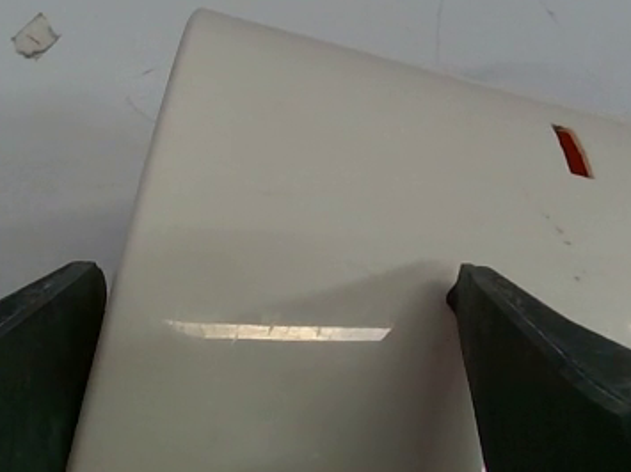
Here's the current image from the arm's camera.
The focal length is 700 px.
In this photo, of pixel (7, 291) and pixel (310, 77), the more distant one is pixel (7, 291).
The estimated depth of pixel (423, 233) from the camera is 0.153 meters.
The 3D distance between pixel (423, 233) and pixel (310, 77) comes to 0.050 meters.
